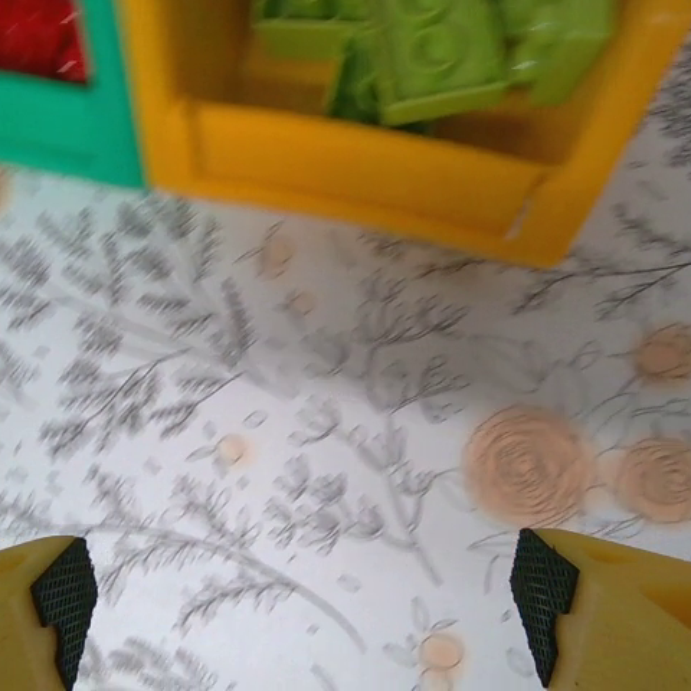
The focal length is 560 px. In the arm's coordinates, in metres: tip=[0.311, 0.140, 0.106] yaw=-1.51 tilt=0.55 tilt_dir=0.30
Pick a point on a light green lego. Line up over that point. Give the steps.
Light green lego: pixel (441, 53)
Spot straight below the gripper: (340, 478)
Offset right in the image ≈ 0.032 m
Offset up in the image ≈ 0.117 m
Image right, in the arm's axes = (cos(yaw), sin(yaw)) = (cos(-1.51), sin(-1.51)) = (0.061, -0.998)
Image up, in the arm's axes = (-sin(yaw), cos(yaw)) = (0.998, 0.061)
Move = offset right × image right + offset up × image up = 0.032 × (0.061, -0.998) + 0.117 × (0.998, 0.061) = (0.119, -0.025) m
New position = tip + move = (0.311, 0.140) + (0.119, -0.025) = (0.430, 0.115) m
Length of the move = √(0.119² + (-0.025)²) = 0.122 m
Already lined up (within 0.02 m)? 0.122 ≥ 0.02, so no
